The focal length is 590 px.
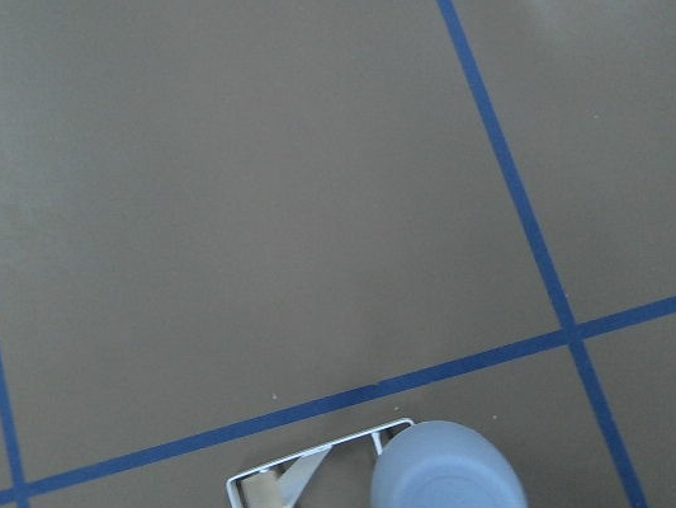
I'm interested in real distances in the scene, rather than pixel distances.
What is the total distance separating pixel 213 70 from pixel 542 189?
261mm

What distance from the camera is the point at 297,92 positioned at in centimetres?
44.5

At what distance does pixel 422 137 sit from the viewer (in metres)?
0.427

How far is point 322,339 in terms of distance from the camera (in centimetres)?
41.1

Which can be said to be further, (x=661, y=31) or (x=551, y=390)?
(x=661, y=31)

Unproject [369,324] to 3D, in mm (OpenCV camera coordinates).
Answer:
(22, 49, 410)

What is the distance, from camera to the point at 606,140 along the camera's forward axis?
1.352 feet

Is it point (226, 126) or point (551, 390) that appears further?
point (226, 126)

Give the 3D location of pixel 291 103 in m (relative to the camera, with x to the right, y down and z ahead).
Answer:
(-0.036, -0.114, 0.443)

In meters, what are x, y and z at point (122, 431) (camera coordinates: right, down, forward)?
(-0.155, 0.127, 0.416)

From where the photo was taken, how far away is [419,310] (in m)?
0.407

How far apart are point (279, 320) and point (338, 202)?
0.095 meters

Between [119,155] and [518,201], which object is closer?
[518,201]

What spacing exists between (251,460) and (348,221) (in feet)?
0.588

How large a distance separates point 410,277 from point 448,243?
0.117 feet

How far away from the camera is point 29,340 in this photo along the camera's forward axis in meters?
0.436

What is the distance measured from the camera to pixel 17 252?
44.9 cm

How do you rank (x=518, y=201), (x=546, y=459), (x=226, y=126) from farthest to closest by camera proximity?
(x=226, y=126) > (x=518, y=201) > (x=546, y=459)

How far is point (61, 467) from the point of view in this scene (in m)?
0.417

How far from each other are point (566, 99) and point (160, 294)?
32.2 cm

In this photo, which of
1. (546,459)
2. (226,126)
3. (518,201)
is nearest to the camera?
(546,459)

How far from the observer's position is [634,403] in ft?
1.256

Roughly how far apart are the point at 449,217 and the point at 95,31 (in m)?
0.323
